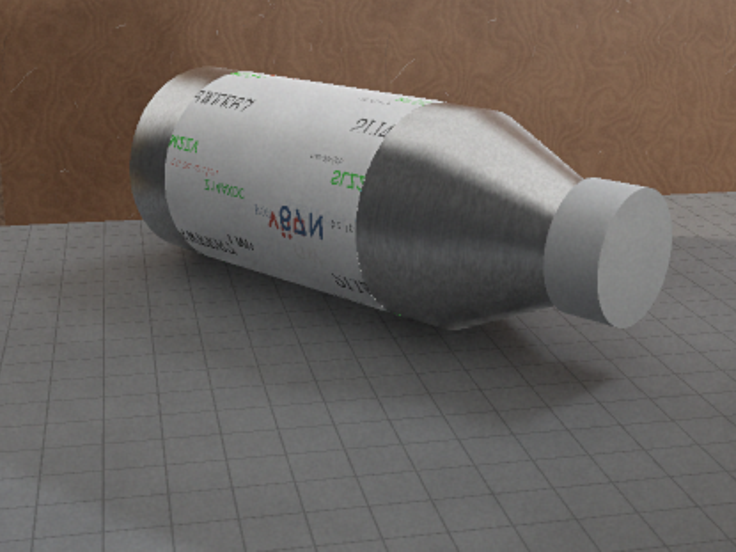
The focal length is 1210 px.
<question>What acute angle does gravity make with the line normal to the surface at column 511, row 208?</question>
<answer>60 degrees</answer>
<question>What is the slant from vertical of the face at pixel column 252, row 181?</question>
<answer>13 degrees</answer>
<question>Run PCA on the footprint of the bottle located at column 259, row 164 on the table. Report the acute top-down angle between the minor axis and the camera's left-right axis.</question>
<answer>48 degrees</answer>
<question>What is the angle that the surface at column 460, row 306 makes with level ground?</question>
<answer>52 degrees</answer>
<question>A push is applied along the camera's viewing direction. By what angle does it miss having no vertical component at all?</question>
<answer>18 degrees</answer>
